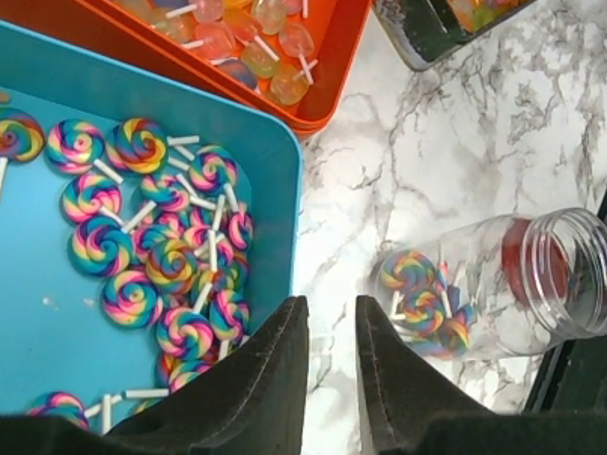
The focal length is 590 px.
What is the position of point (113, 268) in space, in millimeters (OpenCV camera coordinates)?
(-85, 19, 274)

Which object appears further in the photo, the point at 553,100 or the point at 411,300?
the point at 553,100

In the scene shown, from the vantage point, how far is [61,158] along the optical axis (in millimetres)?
275

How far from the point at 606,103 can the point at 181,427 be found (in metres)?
0.59

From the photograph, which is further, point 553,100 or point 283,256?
point 553,100

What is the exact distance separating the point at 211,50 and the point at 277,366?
26.5cm

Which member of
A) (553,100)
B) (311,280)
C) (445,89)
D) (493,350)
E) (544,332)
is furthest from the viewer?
(553,100)

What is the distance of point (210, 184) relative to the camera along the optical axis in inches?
12.09

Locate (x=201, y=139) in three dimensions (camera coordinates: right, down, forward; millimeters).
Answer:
(-52, -45, 310)

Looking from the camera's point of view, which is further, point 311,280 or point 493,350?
point 311,280

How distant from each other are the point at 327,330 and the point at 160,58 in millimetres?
168

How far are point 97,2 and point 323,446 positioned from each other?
0.24 meters

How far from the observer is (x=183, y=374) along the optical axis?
27.3 centimetres

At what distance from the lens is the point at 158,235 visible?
0.28m

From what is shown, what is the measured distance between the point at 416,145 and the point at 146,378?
23.5 centimetres

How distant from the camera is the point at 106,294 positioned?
0.27 metres

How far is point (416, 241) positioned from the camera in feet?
1.26

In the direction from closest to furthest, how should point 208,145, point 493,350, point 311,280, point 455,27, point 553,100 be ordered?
point 493,350 → point 208,145 → point 311,280 → point 455,27 → point 553,100

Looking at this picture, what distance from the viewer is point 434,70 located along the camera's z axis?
1.425ft

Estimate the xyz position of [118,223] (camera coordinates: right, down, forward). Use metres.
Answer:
(-0.084, -0.002, 0.276)

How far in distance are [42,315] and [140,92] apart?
0.345ft

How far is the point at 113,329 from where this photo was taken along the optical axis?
274 mm

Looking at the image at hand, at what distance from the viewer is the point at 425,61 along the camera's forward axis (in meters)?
0.41
